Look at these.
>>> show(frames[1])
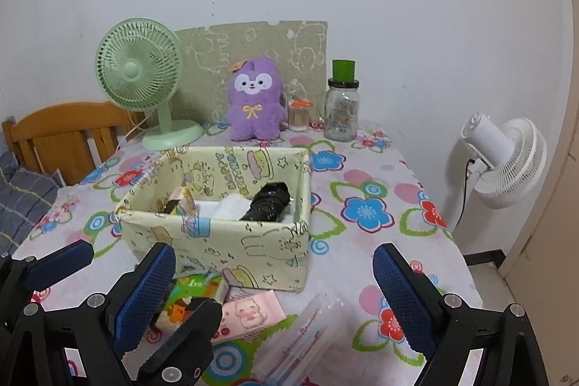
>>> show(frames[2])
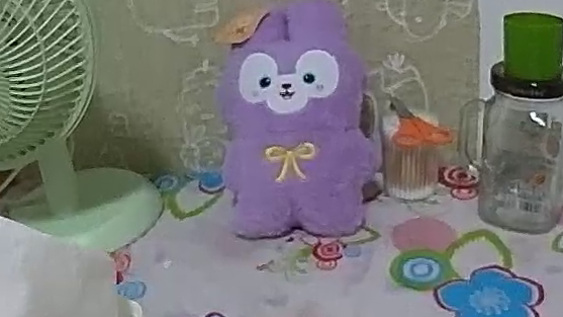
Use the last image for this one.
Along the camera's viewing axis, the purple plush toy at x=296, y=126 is 542 millimeters out.
